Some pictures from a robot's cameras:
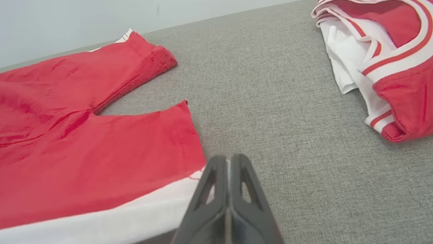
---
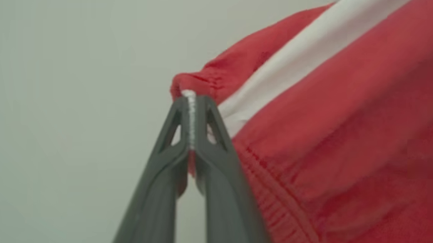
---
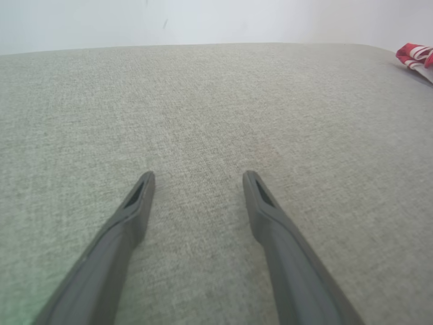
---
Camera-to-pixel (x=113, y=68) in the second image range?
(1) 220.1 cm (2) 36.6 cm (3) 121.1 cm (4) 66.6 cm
(2) 36.6 cm
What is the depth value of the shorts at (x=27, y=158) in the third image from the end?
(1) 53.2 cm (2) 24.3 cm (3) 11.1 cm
(2) 24.3 cm
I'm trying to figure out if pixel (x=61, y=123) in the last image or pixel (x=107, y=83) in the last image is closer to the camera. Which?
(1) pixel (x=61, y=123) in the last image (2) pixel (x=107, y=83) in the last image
(1) pixel (x=61, y=123) in the last image
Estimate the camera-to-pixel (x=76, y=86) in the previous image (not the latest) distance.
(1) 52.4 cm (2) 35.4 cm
(2) 35.4 cm
